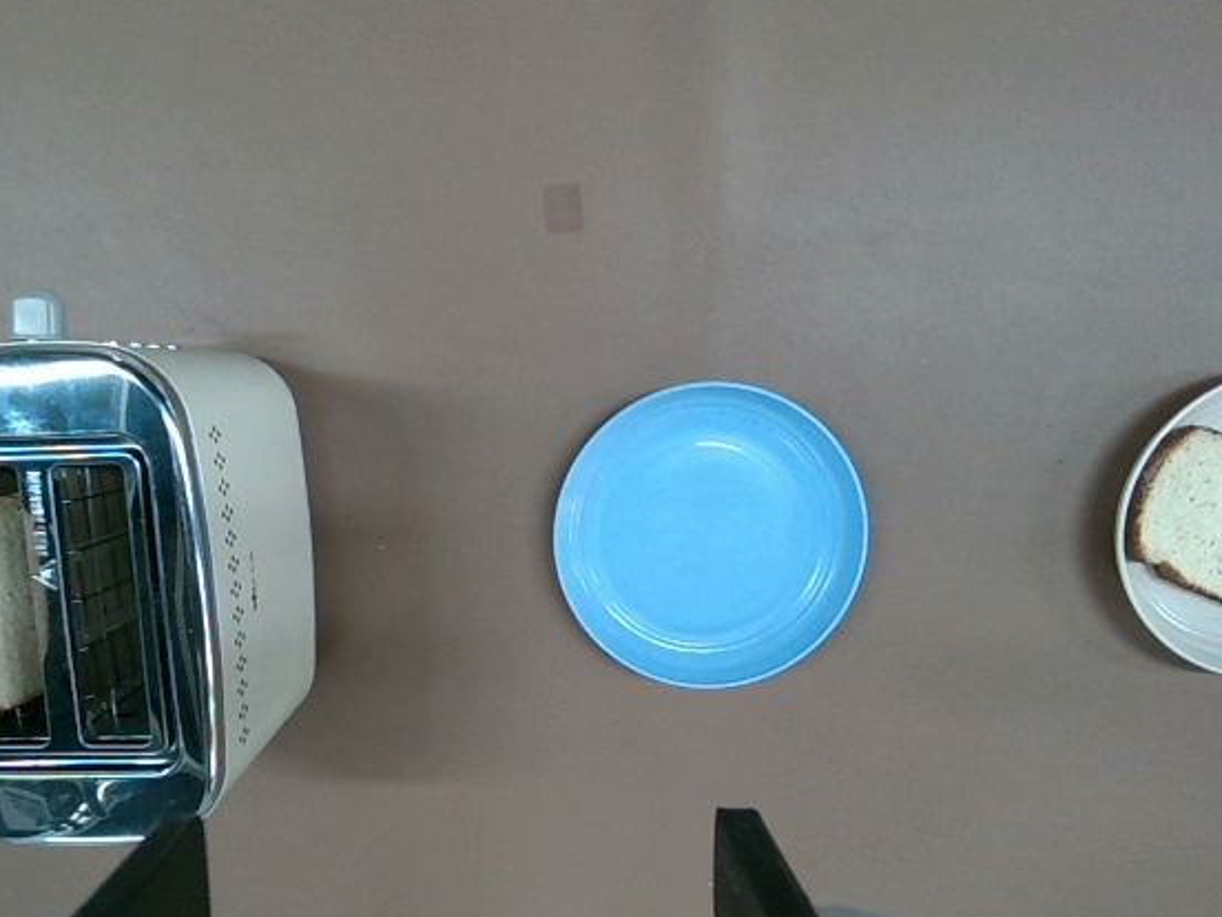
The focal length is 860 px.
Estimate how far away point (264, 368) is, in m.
0.54
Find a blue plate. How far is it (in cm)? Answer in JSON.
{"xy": [713, 510], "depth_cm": 55.7}
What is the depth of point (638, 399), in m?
0.56
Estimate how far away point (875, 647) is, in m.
0.57
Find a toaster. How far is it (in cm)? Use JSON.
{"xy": [151, 455], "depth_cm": 39.4}
